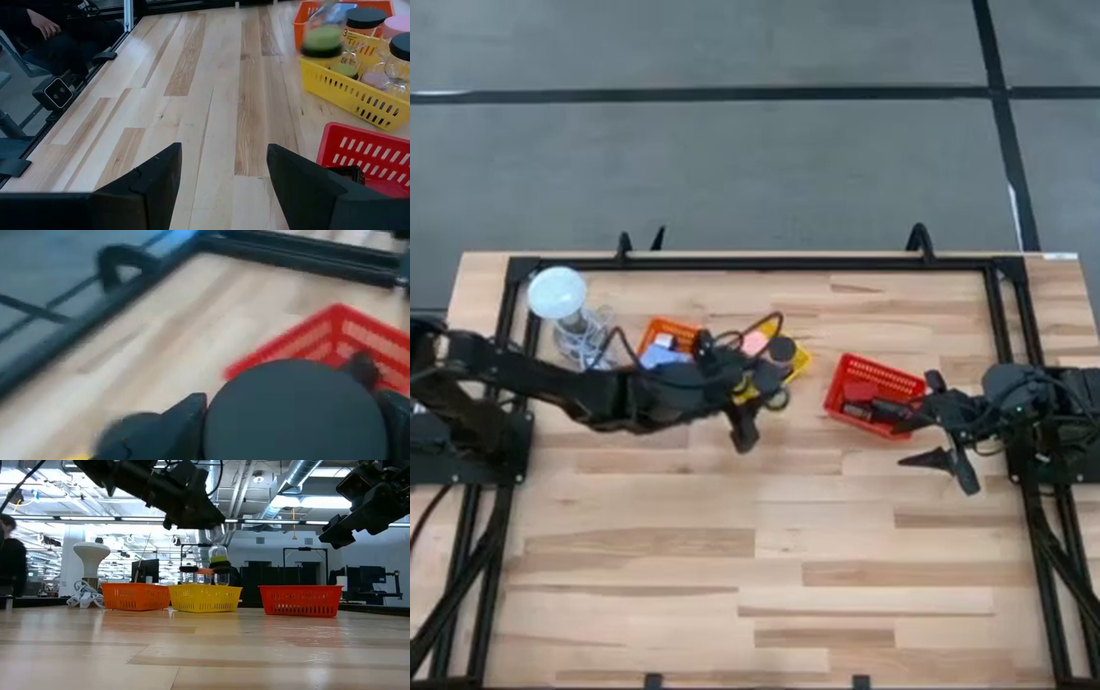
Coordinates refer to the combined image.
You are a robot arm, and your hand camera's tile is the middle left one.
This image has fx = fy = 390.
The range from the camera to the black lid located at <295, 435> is 0.089m.
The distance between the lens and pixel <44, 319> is 2.123m.
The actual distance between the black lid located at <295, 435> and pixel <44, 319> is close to 2.206m.
